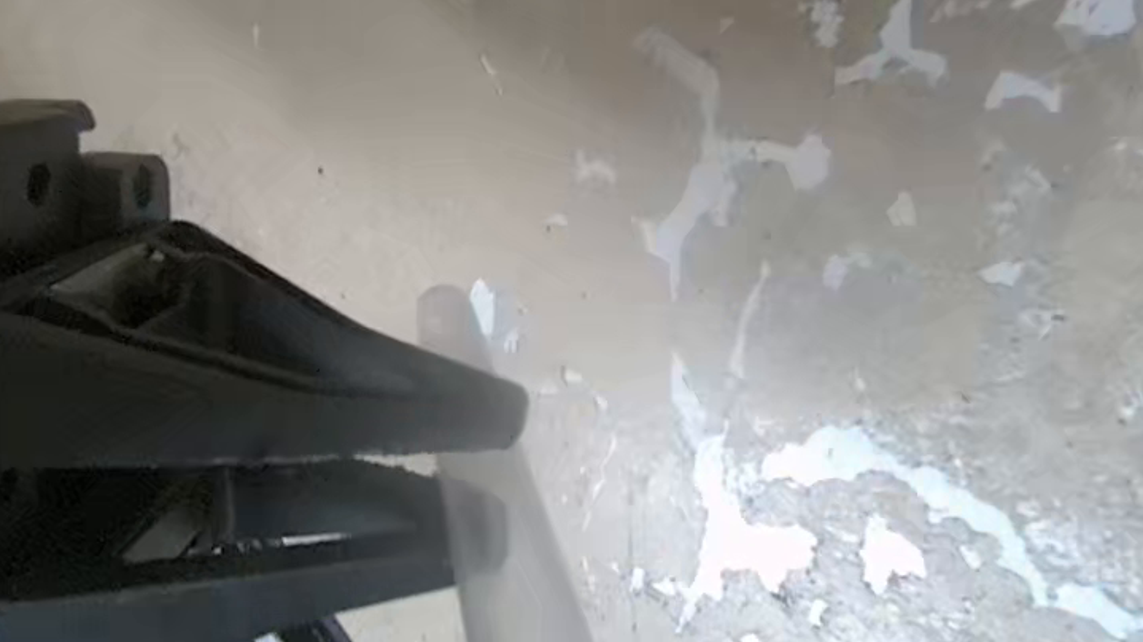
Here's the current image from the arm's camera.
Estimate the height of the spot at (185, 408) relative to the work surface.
17.9 centimeters
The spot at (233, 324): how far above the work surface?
15.3 centimeters
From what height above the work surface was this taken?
26.7 centimeters
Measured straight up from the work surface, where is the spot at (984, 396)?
0.0 centimeters
